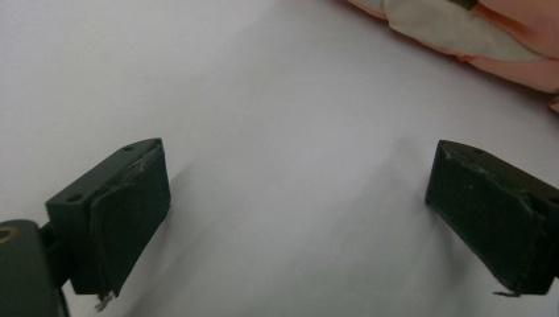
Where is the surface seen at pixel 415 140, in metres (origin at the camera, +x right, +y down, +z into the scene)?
(0.049, -0.007, 0.103)

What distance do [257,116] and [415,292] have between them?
3.07 inches

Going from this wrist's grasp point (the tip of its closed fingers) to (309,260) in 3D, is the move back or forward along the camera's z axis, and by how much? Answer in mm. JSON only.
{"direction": "back", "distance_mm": 23}

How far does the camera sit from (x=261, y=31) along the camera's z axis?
0.414ft

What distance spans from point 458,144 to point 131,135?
108 mm

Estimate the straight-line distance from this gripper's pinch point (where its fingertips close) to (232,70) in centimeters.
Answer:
4.7

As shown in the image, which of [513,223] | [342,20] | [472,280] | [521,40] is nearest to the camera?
[513,223]

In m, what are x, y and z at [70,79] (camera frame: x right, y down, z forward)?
(-0.082, -0.031, 0.111)

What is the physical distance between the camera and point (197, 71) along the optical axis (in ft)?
0.375

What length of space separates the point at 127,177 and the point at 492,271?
9.0 centimetres

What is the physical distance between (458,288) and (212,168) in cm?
8.4

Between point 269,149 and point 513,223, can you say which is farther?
point 269,149

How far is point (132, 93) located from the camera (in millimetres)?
109

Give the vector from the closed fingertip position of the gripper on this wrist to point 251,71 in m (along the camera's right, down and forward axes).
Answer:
(-0.021, -0.037, 0.003)

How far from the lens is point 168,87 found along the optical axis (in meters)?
0.110

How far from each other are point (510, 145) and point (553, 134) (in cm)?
1.9

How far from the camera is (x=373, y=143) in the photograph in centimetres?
10.2

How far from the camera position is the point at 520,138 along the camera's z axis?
106 mm

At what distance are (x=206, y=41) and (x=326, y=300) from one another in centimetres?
10.9

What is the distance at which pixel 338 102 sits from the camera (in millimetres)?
109

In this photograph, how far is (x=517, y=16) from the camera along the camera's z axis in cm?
10.1

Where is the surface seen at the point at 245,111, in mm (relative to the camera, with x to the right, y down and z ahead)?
(-13, -18, 107)

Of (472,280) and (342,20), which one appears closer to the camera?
(472,280)

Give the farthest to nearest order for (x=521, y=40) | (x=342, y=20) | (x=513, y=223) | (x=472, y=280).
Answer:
(x=342, y=20) → (x=521, y=40) → (x=472, y=280) → (x=513, y=223)

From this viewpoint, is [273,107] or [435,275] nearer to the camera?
[435,275]

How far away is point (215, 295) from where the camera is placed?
0.286ft

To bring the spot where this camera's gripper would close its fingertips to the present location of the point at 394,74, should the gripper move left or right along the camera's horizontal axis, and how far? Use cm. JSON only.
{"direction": "right", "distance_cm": 3.9}
